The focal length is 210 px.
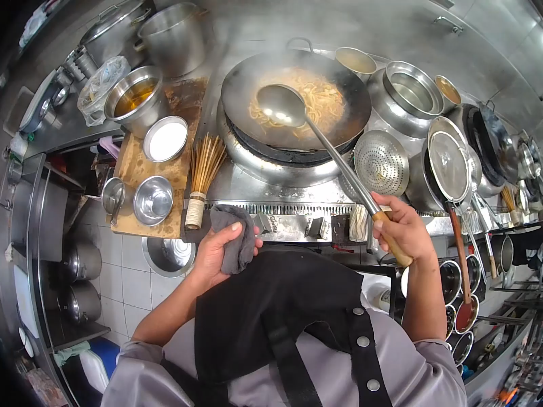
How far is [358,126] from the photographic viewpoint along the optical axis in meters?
0.51

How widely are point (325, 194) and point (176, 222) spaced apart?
483 mm

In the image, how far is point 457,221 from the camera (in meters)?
0.46

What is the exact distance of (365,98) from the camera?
1.722 feet

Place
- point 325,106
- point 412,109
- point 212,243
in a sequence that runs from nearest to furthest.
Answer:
point 212,243
point 325,106
point 412,109

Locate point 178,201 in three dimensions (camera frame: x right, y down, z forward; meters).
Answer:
(-0.287, -0.005, 0.601)

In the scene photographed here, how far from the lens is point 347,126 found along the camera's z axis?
527 millimetres

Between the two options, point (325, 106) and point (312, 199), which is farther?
point (312, 199)

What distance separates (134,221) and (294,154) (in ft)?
1.82

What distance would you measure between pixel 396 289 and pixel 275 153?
57.2 cm

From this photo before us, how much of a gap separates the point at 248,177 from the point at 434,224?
0.69 m

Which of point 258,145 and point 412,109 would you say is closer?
point 258,145

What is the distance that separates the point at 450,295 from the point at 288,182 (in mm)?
711

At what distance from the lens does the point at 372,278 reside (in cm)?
104.8

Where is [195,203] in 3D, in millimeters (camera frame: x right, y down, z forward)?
(-213, 1, 556)

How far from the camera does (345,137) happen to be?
0.52 metres

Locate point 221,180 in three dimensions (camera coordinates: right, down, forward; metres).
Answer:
(-0.165, -0.075, 0.679)

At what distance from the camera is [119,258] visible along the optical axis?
4.119 feet

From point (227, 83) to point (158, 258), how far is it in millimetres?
888

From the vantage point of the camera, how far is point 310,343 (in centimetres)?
18.7

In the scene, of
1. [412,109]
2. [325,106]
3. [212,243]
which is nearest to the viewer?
[212,243]

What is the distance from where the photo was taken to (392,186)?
637 millimetres
